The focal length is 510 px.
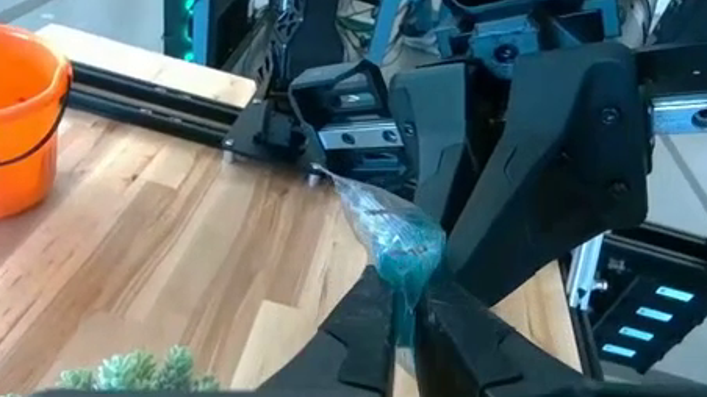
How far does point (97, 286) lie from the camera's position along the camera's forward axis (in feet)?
1.449

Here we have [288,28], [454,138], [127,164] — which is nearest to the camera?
[454,138]

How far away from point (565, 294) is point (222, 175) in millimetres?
414

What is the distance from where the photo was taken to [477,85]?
0.552ft

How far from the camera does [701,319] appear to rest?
2.101 feet

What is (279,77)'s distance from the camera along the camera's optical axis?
0.557 m

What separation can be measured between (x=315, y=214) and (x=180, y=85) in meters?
0.299

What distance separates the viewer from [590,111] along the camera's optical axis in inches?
5.38

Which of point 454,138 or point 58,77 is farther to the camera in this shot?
point 58,77

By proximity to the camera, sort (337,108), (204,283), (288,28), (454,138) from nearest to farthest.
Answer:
(454,138)
(337,108)
(204,283)
(288,28)

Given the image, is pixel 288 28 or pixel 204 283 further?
pixel 288 28

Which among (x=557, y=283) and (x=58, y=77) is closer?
(x=58, y=77)

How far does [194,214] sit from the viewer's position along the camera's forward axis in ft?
1.751

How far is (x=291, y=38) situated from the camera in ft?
1.678

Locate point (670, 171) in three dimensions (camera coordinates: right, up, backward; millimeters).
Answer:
(1732, 150, -2741)

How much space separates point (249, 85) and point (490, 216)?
0.683 meters

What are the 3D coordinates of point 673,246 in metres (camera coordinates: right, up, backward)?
(0.403, -0.060, -0.630)

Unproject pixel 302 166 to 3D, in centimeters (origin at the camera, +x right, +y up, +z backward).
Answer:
(-6.1, 3.9, -61.4)

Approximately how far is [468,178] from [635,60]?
2.25 inches

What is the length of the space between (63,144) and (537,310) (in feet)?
1.819

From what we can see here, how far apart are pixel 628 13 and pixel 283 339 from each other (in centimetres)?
36.3

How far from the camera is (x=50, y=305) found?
1.370 ft

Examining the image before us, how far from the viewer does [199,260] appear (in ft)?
1.607
